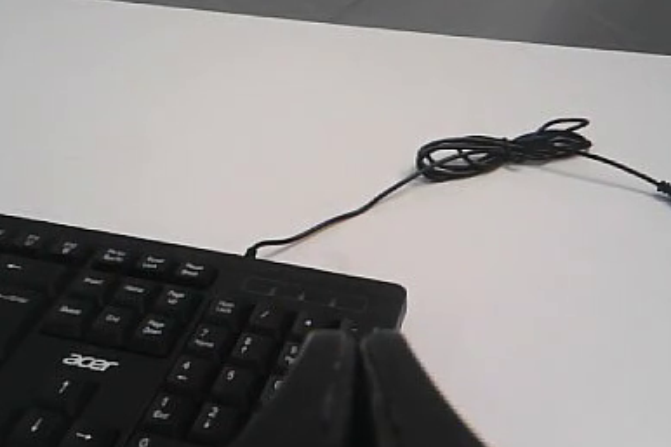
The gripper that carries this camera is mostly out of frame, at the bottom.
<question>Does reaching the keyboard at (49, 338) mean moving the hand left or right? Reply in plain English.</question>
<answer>The keyboard at (49, 338)? left.</answer>
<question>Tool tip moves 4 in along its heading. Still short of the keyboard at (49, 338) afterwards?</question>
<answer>yes</answer>
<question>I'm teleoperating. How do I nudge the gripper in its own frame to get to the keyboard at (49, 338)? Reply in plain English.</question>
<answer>It's 4.8 in left, 4.2 in down and 8.6 in forward.</answer>
